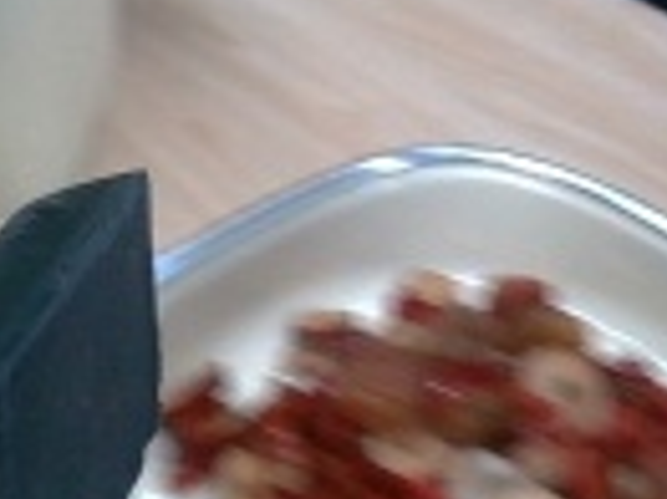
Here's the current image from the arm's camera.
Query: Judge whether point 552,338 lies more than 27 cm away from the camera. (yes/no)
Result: no
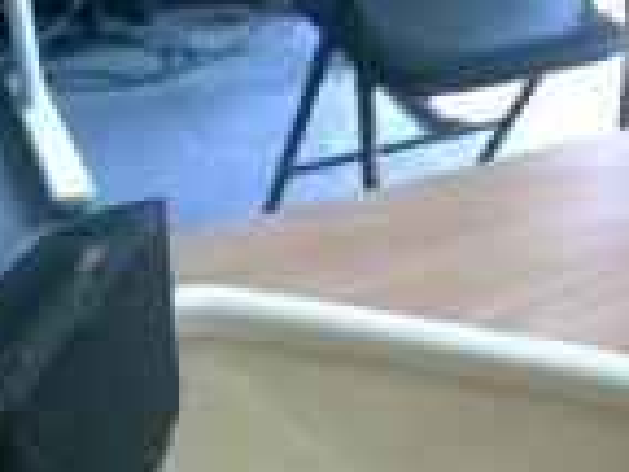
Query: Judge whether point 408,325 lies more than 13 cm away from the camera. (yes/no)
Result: yes
